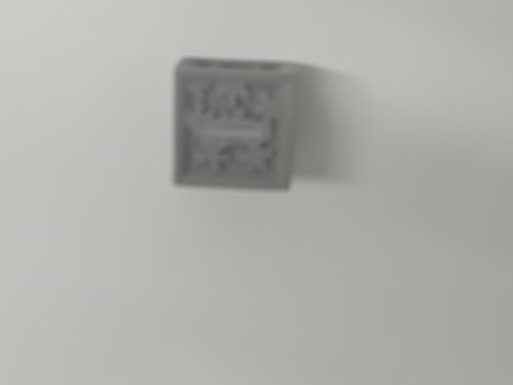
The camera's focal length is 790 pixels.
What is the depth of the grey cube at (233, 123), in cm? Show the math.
Physical span ≈ 5.3 cm
Edges: (175, 121), (293, 126)
Apparent span = √((293 - 175)² + (126 - 121)²) = 118 px
Distance = focal length · physical span / apparent span = 790 · 5.3 / 118 = 35.5 cm
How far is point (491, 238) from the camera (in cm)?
42.0
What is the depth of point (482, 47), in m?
0.394
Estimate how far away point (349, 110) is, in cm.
40.2
